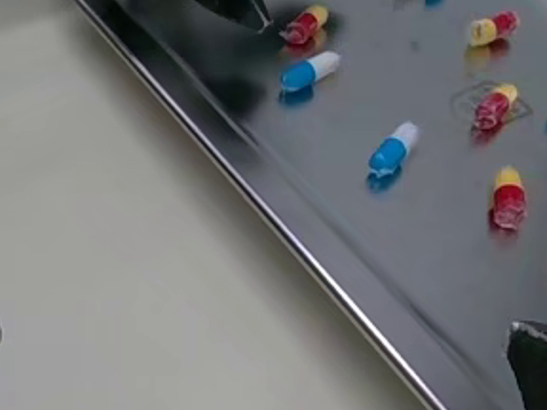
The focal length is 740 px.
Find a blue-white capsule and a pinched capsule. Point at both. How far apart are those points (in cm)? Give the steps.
Blue-white capsule: at (394, 150), depth ~ 21.3 cm
Pinched capsule: at (487, 29), depth ~ 25.0 cm
Offset in the image plane ~ 6.4 cm
Depth offset = 25.0 - 21.3 = 3.7 cm
Straight-line distance = sqrt(offset in the image plane**2 + depth offset**2) = sqrt(6.4**2 + 3.7**2) = 7.4 cm
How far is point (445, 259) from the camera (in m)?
0.194
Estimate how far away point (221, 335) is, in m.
0.183
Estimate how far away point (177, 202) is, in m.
0.215
